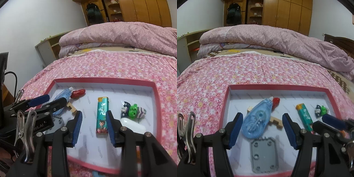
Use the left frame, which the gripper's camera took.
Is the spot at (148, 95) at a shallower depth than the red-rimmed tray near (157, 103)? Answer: No.
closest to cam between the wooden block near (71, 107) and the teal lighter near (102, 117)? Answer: teal lighter
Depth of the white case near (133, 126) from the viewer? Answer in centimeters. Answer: 11.1
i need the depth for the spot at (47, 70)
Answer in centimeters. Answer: 44.4
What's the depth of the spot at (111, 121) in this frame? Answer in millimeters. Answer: 88
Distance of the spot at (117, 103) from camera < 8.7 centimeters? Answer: No.
